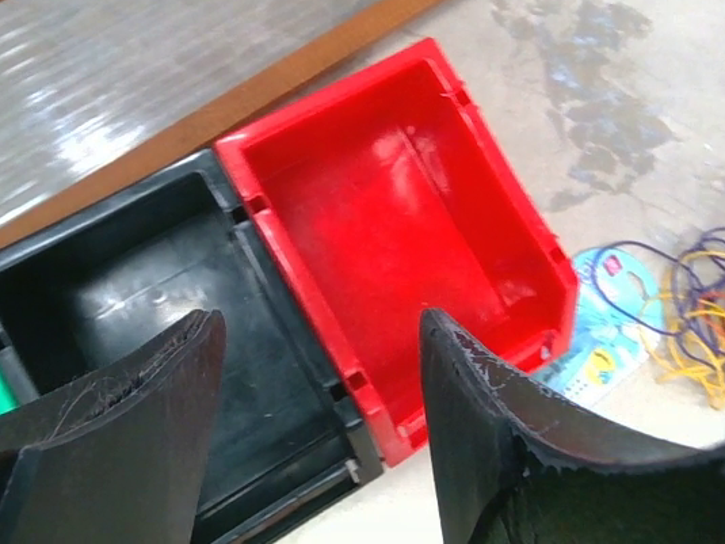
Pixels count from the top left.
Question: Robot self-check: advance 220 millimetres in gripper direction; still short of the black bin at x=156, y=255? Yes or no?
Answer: no

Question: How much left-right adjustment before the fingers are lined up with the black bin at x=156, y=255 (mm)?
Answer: 100 millimetres to the left

